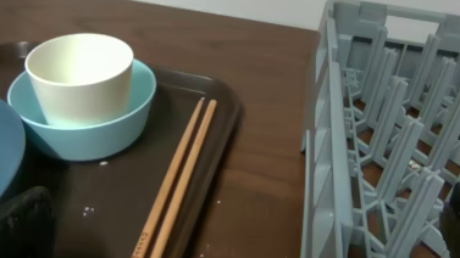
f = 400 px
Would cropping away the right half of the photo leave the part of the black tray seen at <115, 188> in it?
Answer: yes
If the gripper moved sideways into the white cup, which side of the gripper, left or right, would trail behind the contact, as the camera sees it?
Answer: right
